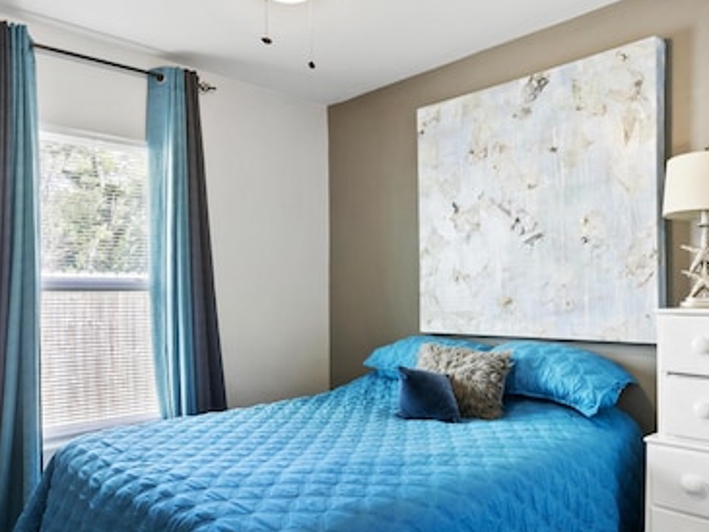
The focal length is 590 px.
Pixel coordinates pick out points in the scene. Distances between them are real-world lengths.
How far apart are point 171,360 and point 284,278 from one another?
0.97m

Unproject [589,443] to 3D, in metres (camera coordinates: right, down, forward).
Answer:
(0.84, 0.64, 2.12)

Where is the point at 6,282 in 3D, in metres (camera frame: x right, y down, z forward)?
(-1.50, 0.07, 2.48)

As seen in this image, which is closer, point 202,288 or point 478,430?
point 478,430

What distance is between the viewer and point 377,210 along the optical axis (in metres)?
3.73

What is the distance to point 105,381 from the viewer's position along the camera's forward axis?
2.94 m

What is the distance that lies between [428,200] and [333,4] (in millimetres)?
1170

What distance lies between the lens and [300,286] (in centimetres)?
382

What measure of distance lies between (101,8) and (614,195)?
94.6 inches

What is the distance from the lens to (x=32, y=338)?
8.32ft

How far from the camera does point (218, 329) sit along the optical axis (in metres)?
3.24

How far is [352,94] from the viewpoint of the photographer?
3.85 meters

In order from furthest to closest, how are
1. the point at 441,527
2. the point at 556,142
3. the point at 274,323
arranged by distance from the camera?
the point at 274,323, the point at 556,142, the point at 441,527

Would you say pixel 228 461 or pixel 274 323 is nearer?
pixel 228 461

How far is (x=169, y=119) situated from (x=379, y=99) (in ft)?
4.32

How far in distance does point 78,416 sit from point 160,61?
1.91 m

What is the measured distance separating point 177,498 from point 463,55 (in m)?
2.69

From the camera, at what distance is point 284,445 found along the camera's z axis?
2.03m

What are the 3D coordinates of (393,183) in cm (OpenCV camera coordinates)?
(23, -49, 365)

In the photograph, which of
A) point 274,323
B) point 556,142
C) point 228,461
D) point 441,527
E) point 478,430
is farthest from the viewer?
point 274,323

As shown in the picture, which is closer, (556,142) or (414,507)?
(414,507)

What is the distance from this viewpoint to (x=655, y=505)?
205cm

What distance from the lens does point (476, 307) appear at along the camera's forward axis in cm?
312
